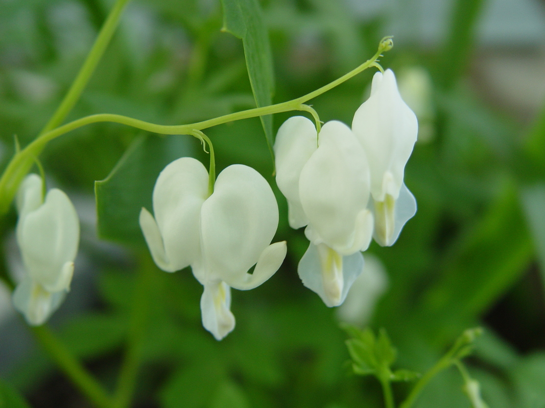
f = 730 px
By my estimate, the white petal at pixel (385, 132) is 102 mm from the camera.
The heart-shaped white flower at pixel (214, 232) is roughly 20 mm across.
Measured along its longest side, the white petal at pixel (385, 132) is about 18 mm.
